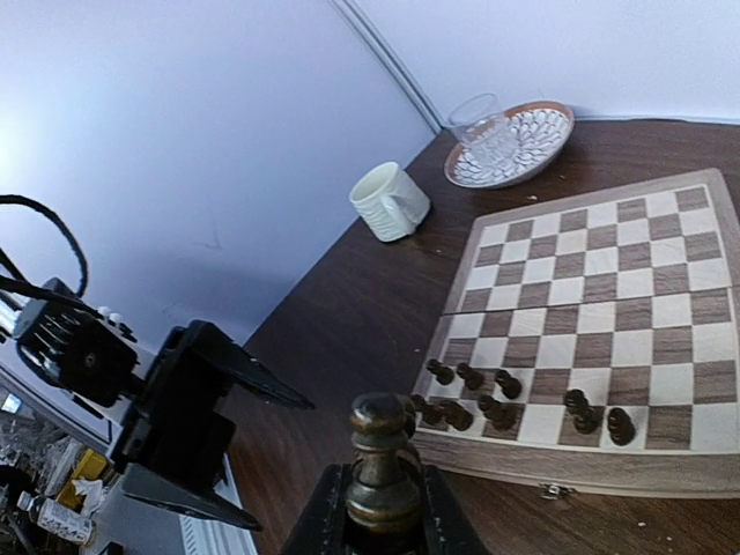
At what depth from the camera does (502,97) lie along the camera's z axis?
622 mm

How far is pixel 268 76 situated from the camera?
0.664 meters

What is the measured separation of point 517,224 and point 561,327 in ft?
0.497

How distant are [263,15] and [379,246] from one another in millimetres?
508

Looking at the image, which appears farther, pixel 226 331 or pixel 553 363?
pixel 226 331

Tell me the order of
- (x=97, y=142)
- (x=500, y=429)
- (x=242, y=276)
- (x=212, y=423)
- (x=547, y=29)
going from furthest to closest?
(x=242, y=276) > (x=97, y=142) > (x=547, y=29) > (x=500, y=429) > (x=212, y=423)

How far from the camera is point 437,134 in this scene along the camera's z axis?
0.792 metres

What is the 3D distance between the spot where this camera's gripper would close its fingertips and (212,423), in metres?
0.174

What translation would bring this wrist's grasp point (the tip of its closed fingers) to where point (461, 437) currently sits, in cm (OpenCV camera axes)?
(6.5, 7.1, 18.9)

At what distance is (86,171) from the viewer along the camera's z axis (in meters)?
0.546

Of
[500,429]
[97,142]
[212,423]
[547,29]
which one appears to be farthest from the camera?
[97,142]

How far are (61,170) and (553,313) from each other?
765mm

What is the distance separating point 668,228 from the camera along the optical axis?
0.270 metres

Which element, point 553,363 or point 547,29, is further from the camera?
point 547,29

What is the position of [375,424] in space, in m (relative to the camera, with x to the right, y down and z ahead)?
(0.000, 0.027, 0.067)

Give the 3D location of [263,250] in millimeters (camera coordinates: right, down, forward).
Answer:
(-218, -48, 740)

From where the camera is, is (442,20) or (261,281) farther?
(261,281)

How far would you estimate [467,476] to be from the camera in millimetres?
279

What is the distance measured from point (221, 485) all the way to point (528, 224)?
509 millimetres

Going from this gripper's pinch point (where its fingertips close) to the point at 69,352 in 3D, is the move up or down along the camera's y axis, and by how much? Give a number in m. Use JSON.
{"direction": "up", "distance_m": 0.020}

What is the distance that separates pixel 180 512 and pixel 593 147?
1.841 feet

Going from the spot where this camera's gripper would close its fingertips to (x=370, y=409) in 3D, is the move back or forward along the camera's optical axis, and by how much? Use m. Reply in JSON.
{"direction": "back", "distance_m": 0.024}

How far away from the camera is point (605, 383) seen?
234 mm

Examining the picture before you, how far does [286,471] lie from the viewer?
0.406 m

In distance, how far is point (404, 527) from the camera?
0.064 meters

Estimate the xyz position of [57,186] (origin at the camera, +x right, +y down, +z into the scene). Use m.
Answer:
(-0.564, -0.156, 0.524)

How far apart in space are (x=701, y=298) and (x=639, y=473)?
13.3cm
